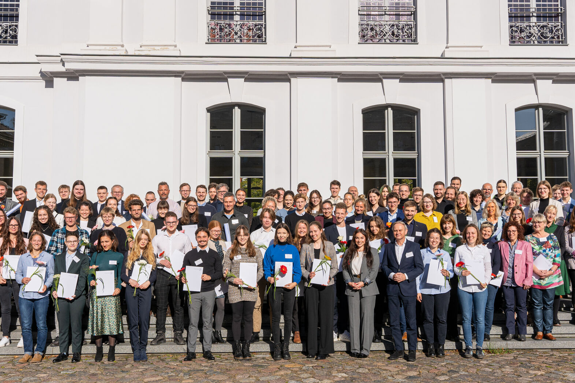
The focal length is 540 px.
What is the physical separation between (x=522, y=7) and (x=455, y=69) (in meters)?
2.69

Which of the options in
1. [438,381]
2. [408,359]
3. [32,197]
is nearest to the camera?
[438,381]

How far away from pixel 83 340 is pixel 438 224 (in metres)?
5.40

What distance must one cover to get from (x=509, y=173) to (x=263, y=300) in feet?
24.2

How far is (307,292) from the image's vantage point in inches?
283

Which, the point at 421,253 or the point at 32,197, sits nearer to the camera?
the point at 421,253

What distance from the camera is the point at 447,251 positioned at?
759cm

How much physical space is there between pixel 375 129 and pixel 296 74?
2.29 metres

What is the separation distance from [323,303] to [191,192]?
5956 mm

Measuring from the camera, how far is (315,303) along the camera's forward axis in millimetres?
7167

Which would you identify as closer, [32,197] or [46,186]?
[46,186]

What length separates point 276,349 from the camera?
7.02 metres

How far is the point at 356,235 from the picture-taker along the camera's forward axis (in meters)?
7.27

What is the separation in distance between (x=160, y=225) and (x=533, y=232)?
220 inches

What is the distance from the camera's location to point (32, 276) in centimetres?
678

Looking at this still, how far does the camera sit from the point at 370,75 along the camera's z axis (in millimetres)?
12416

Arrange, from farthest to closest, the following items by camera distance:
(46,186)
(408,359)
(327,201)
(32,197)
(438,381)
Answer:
1. (32,197)
2. (46,186)
3. (327,201)
4. (408,359)
5. (438,381)

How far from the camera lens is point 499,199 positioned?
387 inches

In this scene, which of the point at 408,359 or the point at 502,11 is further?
the point at 502,11

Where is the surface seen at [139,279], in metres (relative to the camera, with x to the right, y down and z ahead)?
(-1.96, 1.17, 6.96)

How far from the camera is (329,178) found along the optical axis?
1196 cm

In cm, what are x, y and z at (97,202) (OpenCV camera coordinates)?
(-375, 21, 1046)

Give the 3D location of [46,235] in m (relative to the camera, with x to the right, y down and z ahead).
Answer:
(-3.46, 0.63, 7.55)
